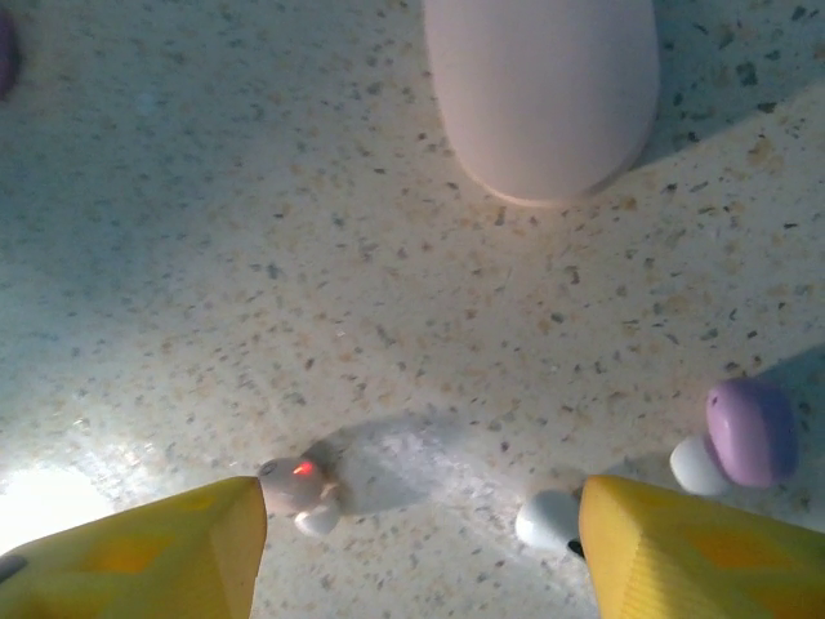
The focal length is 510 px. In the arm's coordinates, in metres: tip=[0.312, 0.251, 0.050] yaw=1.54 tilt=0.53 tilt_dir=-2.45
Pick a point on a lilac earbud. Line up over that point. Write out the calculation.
Lilac earbud: at (750, 432)
Spot straight below the gripper: (477, 438)
Gap right in the image ≈ 0.058 m
Gap up in the image ≈ 0.012 m
Image right, in the arm's axes = (cos(yaw), sin(yaw)) = (cos(1.54), sin(1.54)) = (0.031, 1.000)
Image up, in the arm's axes = (-sin(yaw), cos(yaw)) = (-1.000, 0.031)
Move = gap right · image right + gap up · image up = 0.058 · (0.031, 1.000) + 0.012 · (-1.000, 0.031) = (-0.010, 0.058) m
Goal = tip + move = (0.312, 0.251) + (-0.010, 0.058) = (0.302, 0.309) m
Length of the move = √((-0.010)² + 0.058²) = 0.059 m
Lined up already (within 0.02 m)? 0.059 ≥ 0.02, so no
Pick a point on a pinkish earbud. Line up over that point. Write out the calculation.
Pinkish earbud: at (299, 484)
Spot straight below the gripper: (477, 438)
Gap right in the image ≈ -0.048 m
Gap up in the image ≈ -0.014 m
Image right, in the arm's axes = (cos(yaw), sin(yaw)) = (cos(1.54), sin(1.54)) = (0.031, 1.000)
Image up, in the arm's axes = (-sin(yaw), cos(yaw)) = (-1.000, 0.031)
Move = gap right · image right + gap up · image up = -0.048 · (0.031, 1.000) + (-0.014) · (-1.000, 0.031) = (0.013, -0.048) m
Goal = tip + move = (0.312, 0.251) + (0.013, -0.048) = (0.325, 0.203) m
Length of the move = √(0.013² + (-0.048)²) = 0.050 m
Lined up already (within 0.02 m)? 0.050 ≥ 0.02, so no
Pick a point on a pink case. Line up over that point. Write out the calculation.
Pink case: at (540, 89)
Spot straight below the gripper: (477, 438)
Gap right in the image ≈ 0.020 m
Gap up in the image ≈ 0.076 m
Image right, in the arm's axes = (cos(yaw), sin(yaw)) = (cos(1.54), sin(1.54)) = (0.031, 1.000)
Image up, in the arm's axes = (-sin(yaw), cos(yaw)) = (-1.000, 0.031)
Move = gap right · image right + gap up · image up = 0.020 · (0.031, 1.000) + 0.076 · (-1.000, 0.031) = (-0.075, 0.022) m
Goal = tip + move = (0.312, 0.251) + (-0.075, 0.022) = (0.237, 0.273) m
Length of the move = √((-0.075)² + 0.022²) = 0.078 m
Lined up already (within 0.02 m)? 0.078 ≥ 0.02, so no
